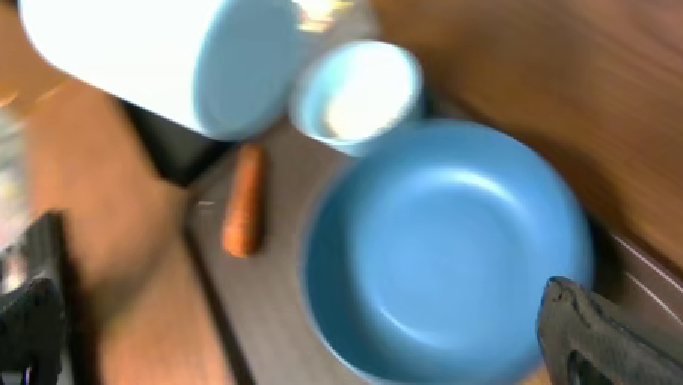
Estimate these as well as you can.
The dark brown serving tray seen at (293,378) within 20 inches of the fingers' ends?
yes
